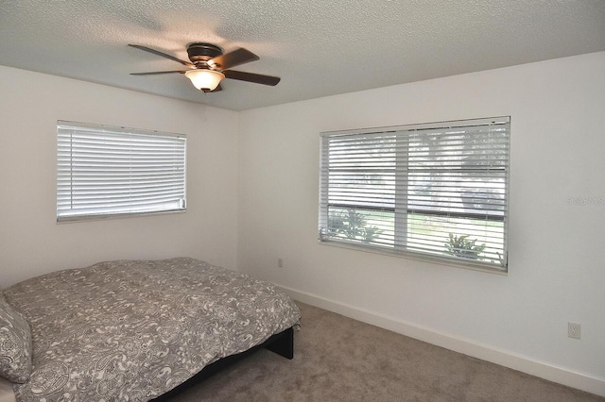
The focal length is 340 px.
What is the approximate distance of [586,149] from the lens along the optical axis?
243 centimetres

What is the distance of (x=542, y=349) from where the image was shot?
2.62 m

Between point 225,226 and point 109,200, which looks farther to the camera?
point 225,226

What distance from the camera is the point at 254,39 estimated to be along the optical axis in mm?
2273

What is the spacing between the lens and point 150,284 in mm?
2738

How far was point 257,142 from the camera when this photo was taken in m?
4.59

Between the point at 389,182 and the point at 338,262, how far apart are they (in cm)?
108

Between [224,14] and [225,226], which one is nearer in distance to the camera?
[224,14]

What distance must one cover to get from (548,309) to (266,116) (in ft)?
11.8

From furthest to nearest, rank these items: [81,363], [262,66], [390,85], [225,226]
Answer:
[225,226] → [390,85] → [262,66] → [81,363]

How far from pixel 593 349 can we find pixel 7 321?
370 centimetres

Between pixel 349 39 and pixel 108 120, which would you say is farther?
pixel 108 120

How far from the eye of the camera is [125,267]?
10.3ft

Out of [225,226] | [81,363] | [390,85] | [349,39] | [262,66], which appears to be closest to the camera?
[81,363]

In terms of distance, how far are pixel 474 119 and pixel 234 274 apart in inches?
97.5

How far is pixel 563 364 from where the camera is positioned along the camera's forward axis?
2.53 meters

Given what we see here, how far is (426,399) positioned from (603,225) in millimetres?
1745

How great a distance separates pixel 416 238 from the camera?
128 inches

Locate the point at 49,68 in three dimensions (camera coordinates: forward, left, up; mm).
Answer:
(2938, 2201, 1156)

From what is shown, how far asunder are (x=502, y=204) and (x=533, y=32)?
1.28m

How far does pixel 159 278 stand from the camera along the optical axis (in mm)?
2855

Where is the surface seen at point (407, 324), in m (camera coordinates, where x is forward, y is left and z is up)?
(3.28, -1.02, -1.20)

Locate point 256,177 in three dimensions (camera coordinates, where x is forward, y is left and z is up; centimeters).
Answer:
(463, 63, 32)
